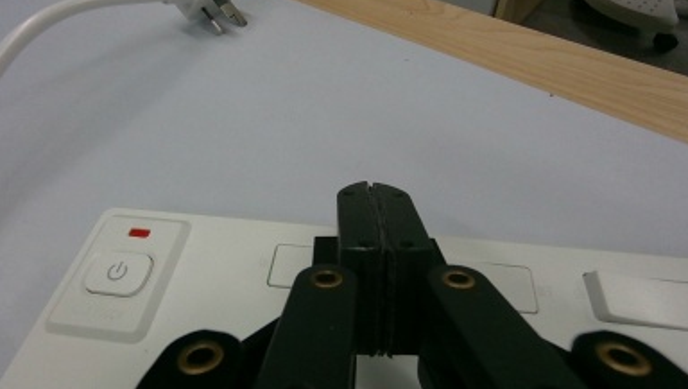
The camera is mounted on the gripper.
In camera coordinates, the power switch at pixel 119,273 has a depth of 0.11 m.
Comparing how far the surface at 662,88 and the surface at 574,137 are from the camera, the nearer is the surface at 574,137.
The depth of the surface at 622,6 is 1.27 m.
